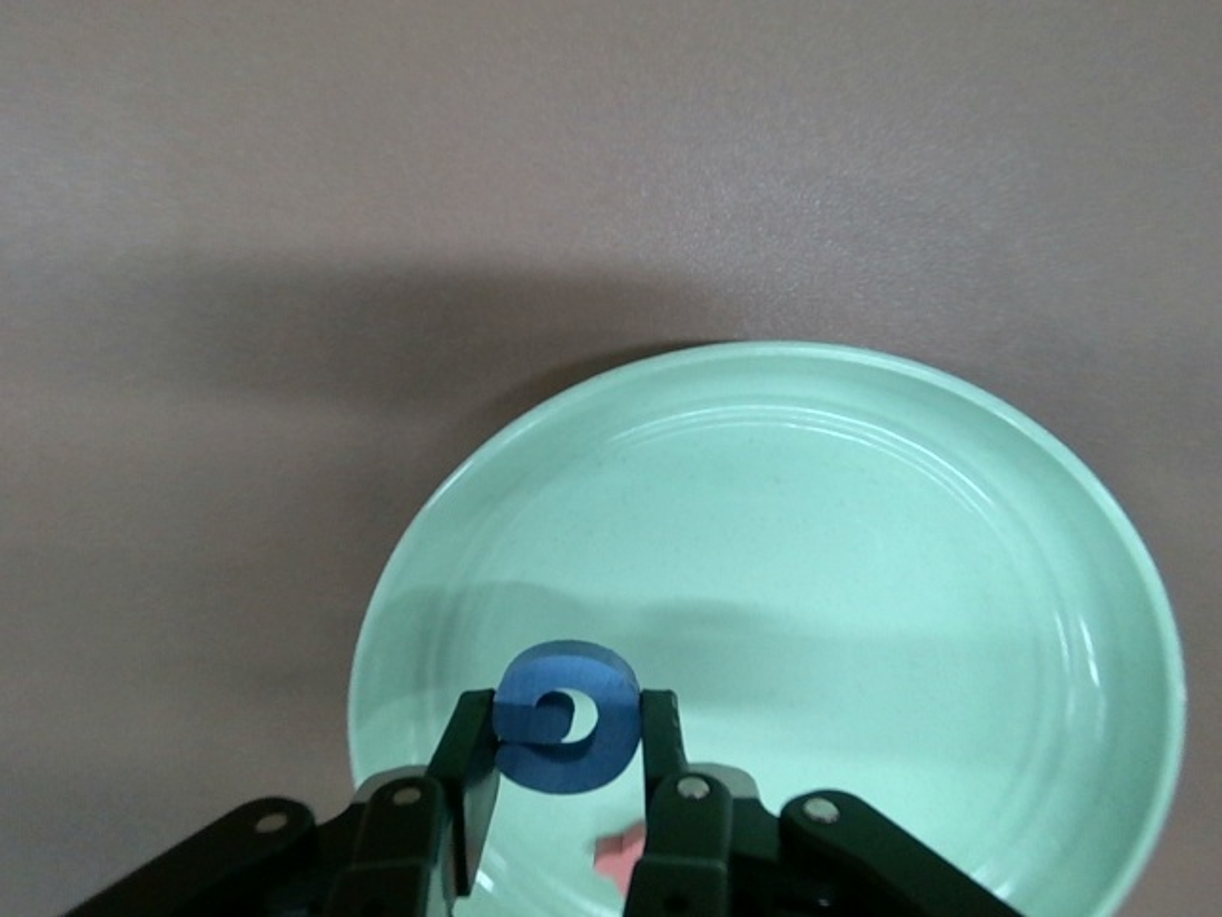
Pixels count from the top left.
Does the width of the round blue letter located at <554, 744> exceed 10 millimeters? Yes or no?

yes

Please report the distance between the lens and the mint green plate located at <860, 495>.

184 millimeters

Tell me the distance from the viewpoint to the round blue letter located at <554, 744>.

153 millimeters

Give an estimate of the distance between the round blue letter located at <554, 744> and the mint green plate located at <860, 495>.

94 millimeters

